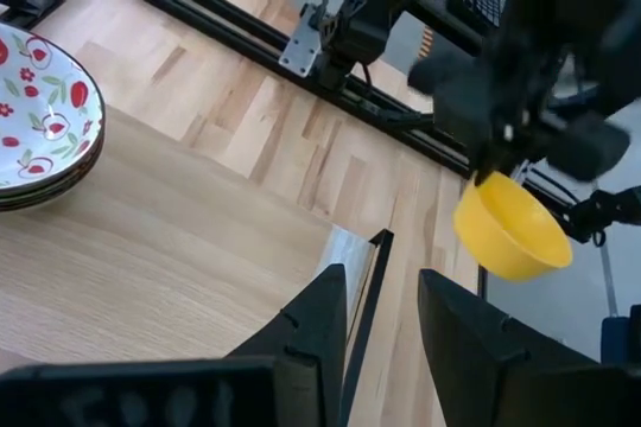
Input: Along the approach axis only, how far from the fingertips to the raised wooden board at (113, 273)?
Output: 15.4 centimeters
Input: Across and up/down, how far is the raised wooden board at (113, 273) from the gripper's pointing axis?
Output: 18.7 centimeters to the left / 8.0 centimeters down
